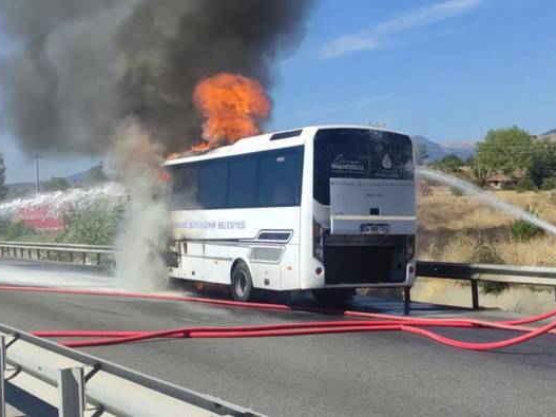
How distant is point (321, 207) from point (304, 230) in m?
0.46

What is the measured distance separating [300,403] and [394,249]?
686cm

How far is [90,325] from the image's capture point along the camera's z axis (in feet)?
35.2

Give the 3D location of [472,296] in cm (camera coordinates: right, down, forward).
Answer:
(357, 161, 1348)

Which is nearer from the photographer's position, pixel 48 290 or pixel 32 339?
pixel 32 339

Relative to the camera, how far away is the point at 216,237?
46.8ft

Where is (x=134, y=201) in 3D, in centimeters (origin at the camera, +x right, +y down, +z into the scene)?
(-322, -17, 1660)

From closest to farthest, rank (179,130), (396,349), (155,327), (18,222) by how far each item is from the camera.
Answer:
(396,349)
(155,327)
(179,130)
(18,222)

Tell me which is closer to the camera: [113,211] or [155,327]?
[155,327]

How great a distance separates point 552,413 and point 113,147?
1449 centimetres

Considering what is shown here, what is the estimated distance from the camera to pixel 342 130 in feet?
39.8

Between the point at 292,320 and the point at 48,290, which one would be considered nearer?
the point at 292,320

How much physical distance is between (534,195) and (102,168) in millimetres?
25092

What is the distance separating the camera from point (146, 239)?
16.4m

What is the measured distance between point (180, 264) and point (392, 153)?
549 centimetres

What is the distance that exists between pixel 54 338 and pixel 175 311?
3.07m

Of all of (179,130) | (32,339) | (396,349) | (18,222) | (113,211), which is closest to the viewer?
(32,339)

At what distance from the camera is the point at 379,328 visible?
9827 mm

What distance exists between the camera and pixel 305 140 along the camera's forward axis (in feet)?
39.1

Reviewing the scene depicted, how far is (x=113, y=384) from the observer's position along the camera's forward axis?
3.44 metres

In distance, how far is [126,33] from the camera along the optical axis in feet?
66.4

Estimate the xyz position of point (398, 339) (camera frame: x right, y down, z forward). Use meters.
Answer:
(1.51, 1.64, 9.22)

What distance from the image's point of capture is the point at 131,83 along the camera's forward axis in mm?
20018
